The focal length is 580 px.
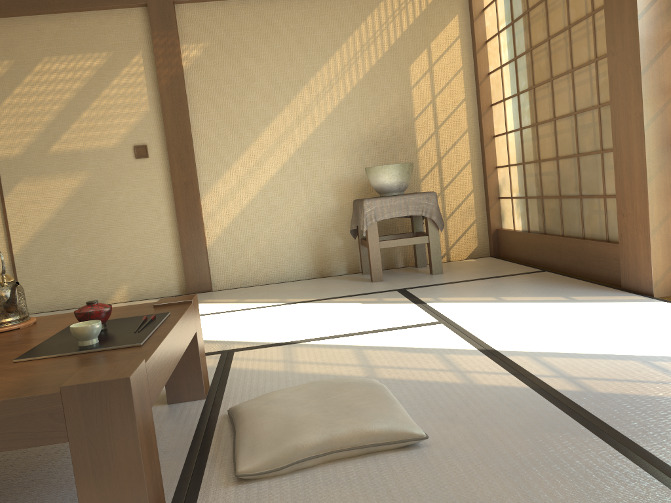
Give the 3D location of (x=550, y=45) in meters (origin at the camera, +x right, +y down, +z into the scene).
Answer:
(1.35, -1.30, 3.66)

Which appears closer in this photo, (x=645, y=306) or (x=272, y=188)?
(x=645, y=306)

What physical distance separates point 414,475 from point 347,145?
3617mm

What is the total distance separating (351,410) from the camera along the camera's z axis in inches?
60.4

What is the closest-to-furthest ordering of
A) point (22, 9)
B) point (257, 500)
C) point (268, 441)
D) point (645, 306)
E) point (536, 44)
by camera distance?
1. point (257, 500)
2. point (268, 441)
3. point (645, 306)
4. point (536, 44)
5. point (22, 9)

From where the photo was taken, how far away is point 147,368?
49.2 inches

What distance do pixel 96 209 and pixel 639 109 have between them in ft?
12.3

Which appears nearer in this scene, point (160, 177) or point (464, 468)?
point (464, 468)

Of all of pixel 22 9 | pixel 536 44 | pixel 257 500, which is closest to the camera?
pixel 257 500

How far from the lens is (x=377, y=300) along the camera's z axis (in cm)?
343

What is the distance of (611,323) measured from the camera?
2394 mm

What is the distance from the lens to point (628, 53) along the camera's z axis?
2753mm

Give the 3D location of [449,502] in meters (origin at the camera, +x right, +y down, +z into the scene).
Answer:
(0.23, 0.52, 1.19)

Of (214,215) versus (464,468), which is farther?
(214,215)

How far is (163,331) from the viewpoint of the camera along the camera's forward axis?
1.56 meters

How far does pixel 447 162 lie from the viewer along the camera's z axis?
477 centimetres

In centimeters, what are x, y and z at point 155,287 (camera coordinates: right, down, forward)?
(-143, 29, 461)

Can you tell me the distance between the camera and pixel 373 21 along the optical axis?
4611mm

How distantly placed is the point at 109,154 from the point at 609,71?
3.50 m

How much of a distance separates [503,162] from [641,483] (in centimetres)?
368

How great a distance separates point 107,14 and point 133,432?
414 centimetres

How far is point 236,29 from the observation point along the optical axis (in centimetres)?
450

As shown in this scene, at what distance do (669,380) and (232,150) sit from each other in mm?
3585
